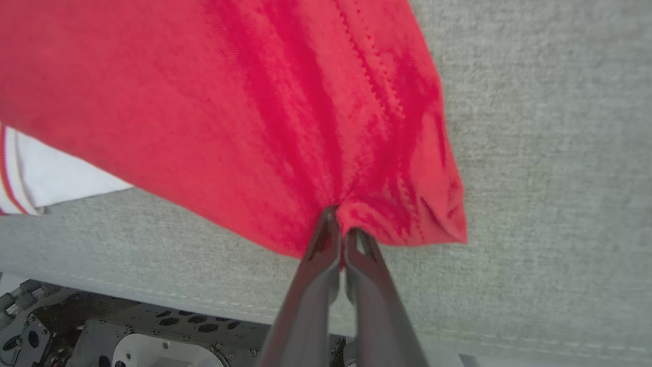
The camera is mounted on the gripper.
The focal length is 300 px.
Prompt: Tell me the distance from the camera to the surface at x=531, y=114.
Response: 81 millimetres

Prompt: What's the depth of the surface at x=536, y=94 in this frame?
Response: 80 millimetres

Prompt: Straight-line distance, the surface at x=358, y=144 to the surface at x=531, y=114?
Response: 49 millimetres

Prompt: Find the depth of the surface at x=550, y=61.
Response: 77 millimetres

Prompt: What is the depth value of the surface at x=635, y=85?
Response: 74 millimetres

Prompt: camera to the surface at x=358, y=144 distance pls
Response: 91 millimetres

